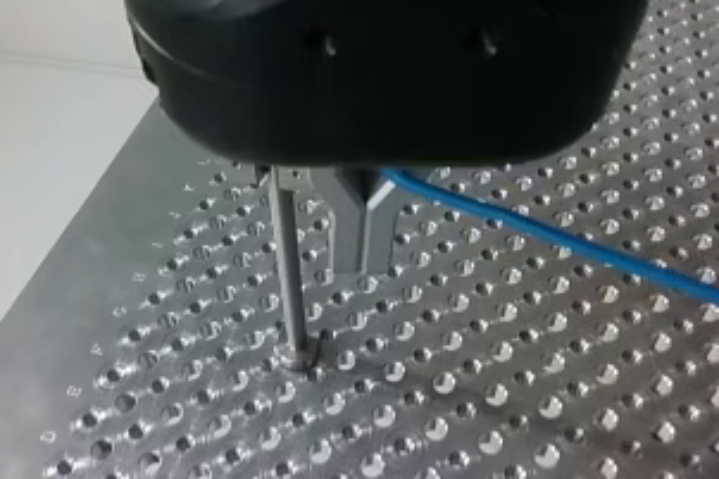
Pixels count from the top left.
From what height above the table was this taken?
10.2 inches
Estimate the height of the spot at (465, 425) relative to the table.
0.0 inches
